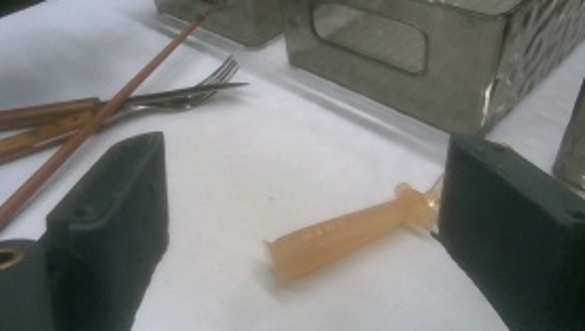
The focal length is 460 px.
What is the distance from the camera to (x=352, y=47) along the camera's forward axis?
293mm

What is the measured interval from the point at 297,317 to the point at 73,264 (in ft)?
0.470

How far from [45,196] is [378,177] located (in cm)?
19.0

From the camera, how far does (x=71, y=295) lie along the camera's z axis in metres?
0.067

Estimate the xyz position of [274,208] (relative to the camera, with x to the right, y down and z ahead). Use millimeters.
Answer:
(-10, 22, 239)

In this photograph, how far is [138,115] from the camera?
1.020ft

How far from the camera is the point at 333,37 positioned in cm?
30.1

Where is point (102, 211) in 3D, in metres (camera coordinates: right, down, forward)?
(-0.029, 0.007, 0.068)

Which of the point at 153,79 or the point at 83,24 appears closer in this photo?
the point at 153,79

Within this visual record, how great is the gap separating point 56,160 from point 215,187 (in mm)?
100

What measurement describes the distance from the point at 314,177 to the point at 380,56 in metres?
0.090

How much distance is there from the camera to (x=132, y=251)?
0.254 ft

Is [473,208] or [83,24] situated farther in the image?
[83,24]

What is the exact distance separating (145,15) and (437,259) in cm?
35.2

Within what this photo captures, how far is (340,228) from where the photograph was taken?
0.685 ft

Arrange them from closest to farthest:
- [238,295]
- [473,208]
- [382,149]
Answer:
[473,208], [238,295], [382,149]

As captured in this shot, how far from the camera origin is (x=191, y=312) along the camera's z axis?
0.201 m

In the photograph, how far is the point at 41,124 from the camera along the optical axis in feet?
1.017

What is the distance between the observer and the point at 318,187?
24.7cm

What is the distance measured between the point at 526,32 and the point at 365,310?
0.157m

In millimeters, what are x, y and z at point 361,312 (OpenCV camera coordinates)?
(28, 60, 195)

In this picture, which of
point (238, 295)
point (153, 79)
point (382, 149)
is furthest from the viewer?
point (153, 79)

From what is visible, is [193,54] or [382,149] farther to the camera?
[193,54]
